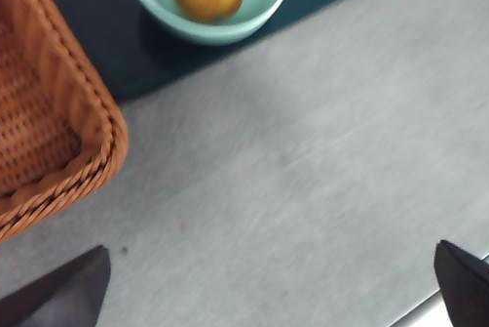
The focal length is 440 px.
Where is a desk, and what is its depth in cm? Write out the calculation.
Pixel: (325, 187)
Edge pixels: (224, 59), (428, 296)
Size in the image = √((428 − 224)² + (296 − 59)²) = 313 px
True size ≈ 25.2 cm
Depth = focal length × true size / size in the image = 440 × 25.2 / 313 = 35.4 cm
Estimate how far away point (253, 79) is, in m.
0.367
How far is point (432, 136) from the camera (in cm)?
38.4
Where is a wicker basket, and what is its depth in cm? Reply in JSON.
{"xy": [14, 109], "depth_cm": 31.8}
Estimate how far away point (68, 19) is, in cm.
34.7
